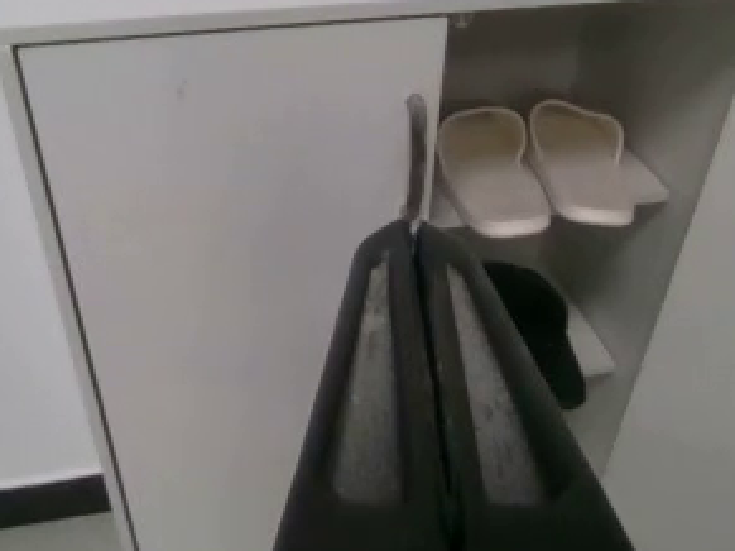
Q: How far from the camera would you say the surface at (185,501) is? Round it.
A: The surface at (185,501) sits about 0.67 m away.
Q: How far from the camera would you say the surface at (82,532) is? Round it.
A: The surface at (82,532) sits about 1.03 m away.
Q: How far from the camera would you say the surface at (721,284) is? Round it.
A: The surface at (721,284) sits about 0.67 m away.
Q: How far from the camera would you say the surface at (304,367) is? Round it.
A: The surface at (304,367) sits about 0.61 m away.
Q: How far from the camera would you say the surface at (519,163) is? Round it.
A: The surface at (519,163) sits about 0.70 m away.
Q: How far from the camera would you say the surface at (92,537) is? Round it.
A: The surface at (92,537) sits about 1.03 m away.
